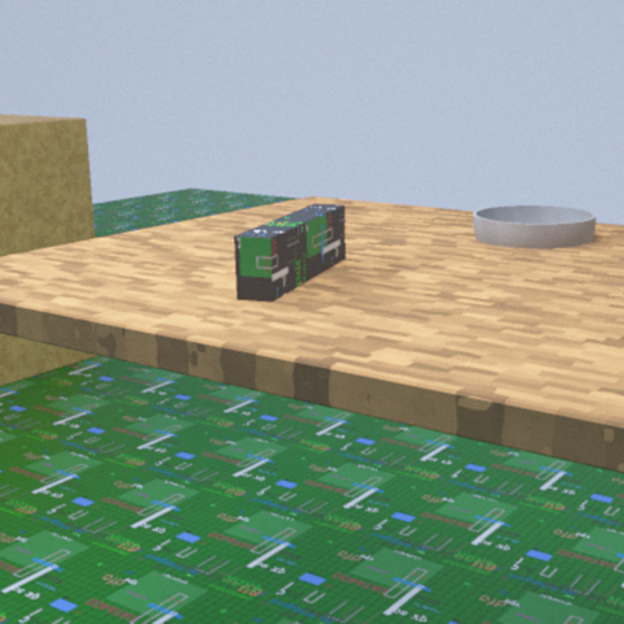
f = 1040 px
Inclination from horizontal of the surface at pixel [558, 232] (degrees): 87
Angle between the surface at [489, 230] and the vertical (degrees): 5
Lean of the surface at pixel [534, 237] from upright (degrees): 7
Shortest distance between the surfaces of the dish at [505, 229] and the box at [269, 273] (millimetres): 166
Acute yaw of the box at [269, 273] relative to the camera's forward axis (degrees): 21
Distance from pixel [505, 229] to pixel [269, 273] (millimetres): 324
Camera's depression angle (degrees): 14
